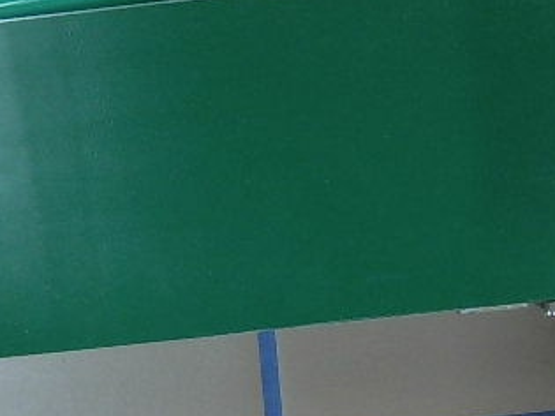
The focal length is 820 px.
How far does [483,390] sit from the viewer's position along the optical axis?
1.524ft

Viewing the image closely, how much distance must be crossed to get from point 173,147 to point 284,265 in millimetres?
73

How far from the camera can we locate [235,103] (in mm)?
364

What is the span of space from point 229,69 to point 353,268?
10.4 cm

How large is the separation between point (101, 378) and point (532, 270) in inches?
9.33

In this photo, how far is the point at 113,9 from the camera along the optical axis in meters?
0.36

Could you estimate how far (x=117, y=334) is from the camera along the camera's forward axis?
0.37 meters

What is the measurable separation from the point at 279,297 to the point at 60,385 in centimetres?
15.5

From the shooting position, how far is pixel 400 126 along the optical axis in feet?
1.21

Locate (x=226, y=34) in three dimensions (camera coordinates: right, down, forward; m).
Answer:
(-0.022, -0.074, 0.359)

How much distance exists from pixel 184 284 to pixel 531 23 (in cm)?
18.9

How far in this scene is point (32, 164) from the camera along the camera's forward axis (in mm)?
364

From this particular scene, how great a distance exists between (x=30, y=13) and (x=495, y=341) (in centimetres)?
29.8

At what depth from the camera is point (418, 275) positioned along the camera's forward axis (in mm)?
377

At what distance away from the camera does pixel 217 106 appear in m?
0.36

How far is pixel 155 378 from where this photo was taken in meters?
0.45

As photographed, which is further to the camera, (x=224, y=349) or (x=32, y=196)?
(x=224, y=349)

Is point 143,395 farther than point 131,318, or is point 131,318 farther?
point 143,395

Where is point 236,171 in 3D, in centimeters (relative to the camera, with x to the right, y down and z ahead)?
(-1.8, -1.6, 36.8)

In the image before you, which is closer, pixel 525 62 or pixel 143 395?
pixel 525 62

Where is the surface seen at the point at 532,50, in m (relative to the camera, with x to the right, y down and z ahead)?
(0.110, -0.067, 0.367)
